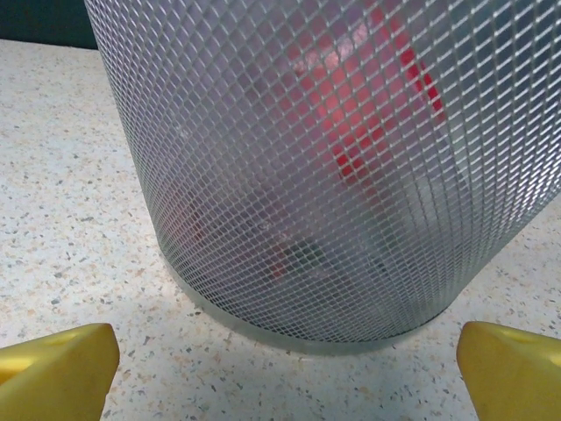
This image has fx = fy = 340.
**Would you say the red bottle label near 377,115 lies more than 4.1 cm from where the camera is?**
yes

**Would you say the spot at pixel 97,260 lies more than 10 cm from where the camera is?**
yes

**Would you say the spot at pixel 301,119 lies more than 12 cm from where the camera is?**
no

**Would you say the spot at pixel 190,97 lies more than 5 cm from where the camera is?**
yes

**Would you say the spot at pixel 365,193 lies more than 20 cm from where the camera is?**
no

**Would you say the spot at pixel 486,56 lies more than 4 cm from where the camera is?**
yes

